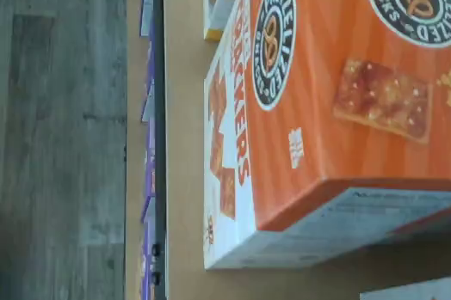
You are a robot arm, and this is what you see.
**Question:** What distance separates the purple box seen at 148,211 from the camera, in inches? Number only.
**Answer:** 34.7

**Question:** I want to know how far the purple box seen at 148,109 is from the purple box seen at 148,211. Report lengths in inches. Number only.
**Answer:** 8.1

